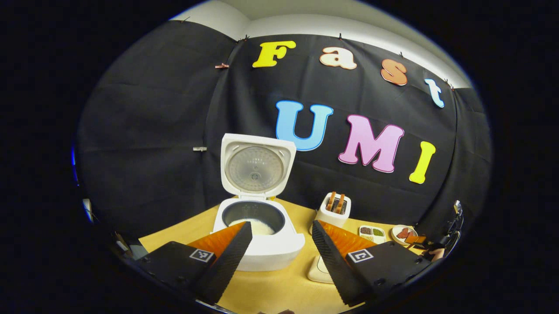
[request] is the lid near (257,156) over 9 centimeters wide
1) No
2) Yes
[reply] 2)
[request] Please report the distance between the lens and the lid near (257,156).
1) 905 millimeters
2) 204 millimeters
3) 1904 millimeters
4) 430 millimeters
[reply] 4)
